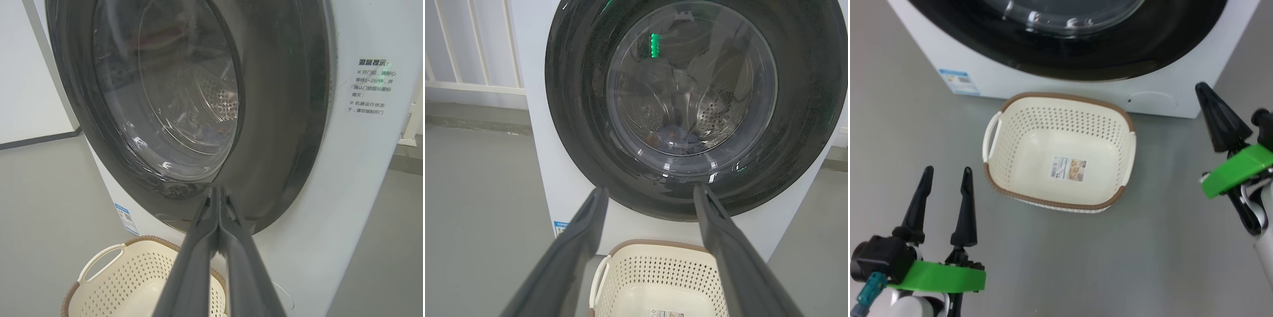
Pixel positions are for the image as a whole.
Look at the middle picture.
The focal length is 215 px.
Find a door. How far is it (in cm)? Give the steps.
Location: (578, 110)
Endpoints: (550, 111), (841, 111)
Span in pixels = 841 - 550 = 291 px
True span ≈ 45.1 cm
Depth = focal length * true span / span in pixels = 215 * 45.1 / 291 = 33.3 cm
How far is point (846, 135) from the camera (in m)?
1.25
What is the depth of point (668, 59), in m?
0.35
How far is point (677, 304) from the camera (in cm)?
49.1
